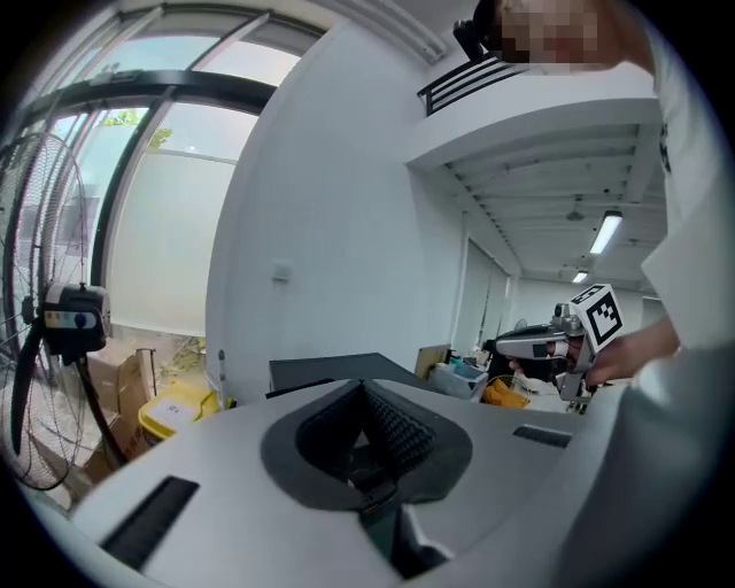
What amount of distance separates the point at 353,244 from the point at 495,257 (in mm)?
3280

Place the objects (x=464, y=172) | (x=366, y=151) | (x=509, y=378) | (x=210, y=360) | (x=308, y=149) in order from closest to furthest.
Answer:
1. (x=210, y=360)
2. (x=308, y=149)
3. (x=366, y=151)
4. (x=464, y=172)
5. (x=509, y=378)

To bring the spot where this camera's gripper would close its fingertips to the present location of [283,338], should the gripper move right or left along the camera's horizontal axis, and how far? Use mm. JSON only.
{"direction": "left", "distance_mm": 472}

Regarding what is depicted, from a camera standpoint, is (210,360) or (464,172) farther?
(464,172)

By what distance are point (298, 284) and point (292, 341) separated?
33.5 cm

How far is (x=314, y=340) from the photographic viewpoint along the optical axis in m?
1.02

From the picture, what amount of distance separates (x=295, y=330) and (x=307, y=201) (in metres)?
0.74

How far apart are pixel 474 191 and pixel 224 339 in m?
2.68

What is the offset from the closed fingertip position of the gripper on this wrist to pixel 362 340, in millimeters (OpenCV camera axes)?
(-28, 272, 1114)

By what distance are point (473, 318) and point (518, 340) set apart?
2986 millimetres

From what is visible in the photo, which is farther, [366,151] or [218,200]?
[366,151]

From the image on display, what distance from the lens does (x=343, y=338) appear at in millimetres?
1136

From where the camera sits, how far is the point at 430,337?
1.70 m

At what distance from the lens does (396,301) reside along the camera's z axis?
1364mm

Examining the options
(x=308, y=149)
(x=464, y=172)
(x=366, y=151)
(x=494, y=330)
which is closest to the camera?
(x=308, y=149)

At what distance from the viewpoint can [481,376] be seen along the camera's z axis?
1467mm

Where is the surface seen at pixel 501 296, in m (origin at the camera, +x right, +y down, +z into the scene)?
(3.272, 0.038, 3.561)

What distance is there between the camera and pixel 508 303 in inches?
153.26

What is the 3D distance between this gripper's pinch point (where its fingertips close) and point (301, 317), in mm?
935

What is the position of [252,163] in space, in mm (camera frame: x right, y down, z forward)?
(-590, -690, 684)

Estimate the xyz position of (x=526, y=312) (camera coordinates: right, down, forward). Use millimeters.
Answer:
(4417, 485, 3744)

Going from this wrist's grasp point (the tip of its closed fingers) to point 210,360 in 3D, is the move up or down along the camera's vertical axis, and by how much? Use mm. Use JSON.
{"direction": "down", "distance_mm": 279}

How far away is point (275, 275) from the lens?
2.814ft

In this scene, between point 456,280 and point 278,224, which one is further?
point 456,280

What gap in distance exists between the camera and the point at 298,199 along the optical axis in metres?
0.86

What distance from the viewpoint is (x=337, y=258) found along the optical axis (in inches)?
41.05

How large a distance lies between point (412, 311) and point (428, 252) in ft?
1.87
